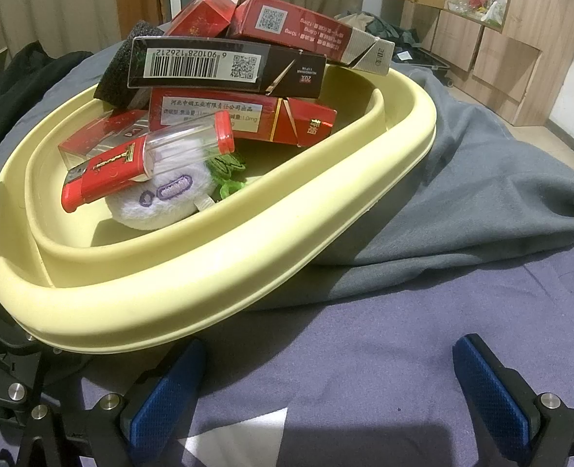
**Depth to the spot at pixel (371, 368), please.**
10.3 centimetres

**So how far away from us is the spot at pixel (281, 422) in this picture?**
9.1 centimetres

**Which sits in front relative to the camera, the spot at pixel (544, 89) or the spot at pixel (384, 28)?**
the spot at pixel (544, 89)

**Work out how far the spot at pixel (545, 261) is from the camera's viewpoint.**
12.6 centimetres

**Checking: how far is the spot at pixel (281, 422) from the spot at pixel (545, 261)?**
16.0 centimetres

